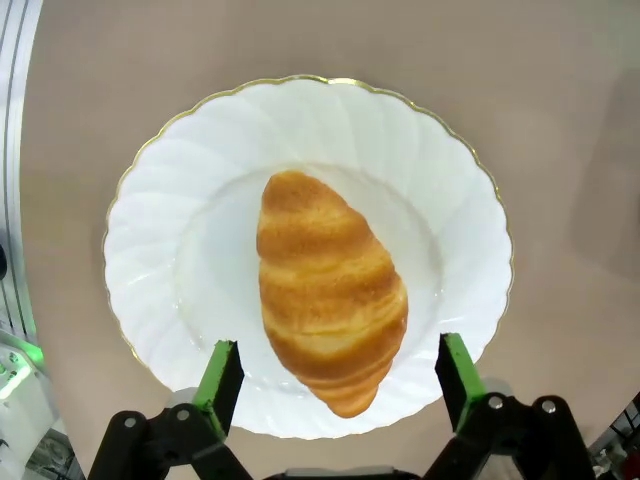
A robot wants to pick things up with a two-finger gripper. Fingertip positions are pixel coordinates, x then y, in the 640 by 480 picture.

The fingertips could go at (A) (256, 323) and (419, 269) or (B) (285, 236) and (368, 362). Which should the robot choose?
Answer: A

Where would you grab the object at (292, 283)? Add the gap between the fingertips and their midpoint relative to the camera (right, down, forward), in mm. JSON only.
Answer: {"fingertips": [[262, 335], [424, 273]], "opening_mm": 88, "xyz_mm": [9, 29, 174]}

